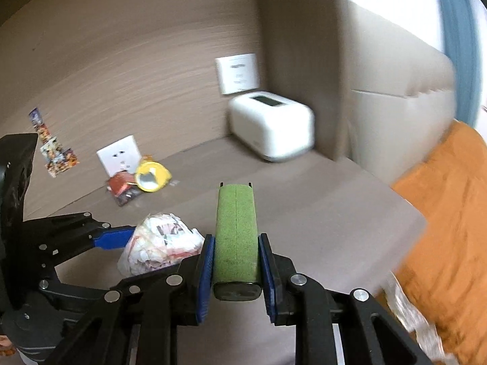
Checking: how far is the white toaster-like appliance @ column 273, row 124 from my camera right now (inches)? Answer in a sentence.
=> From the viewpoint of this photo, the white toaster-like appliance @ column 273, row 124 is 12.9 in away.
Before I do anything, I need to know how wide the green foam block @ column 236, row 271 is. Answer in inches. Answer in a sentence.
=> In reality, the green foam block @ column 236, row 271 is 0.9 in wide.
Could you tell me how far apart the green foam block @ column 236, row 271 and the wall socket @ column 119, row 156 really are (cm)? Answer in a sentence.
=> A straight line from the green foam block @ column 236, row 271 to the wall socket @ column 119, row 156 would be 40.4 cm long.
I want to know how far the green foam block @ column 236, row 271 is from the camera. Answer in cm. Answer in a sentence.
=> Along the camera's viewing axis, the green foam block @ column 236, row 271 is 9.5 cm out.
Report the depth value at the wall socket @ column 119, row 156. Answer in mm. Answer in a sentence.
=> The depth of the wall socket @ column 119, row 156 is 392 mm.
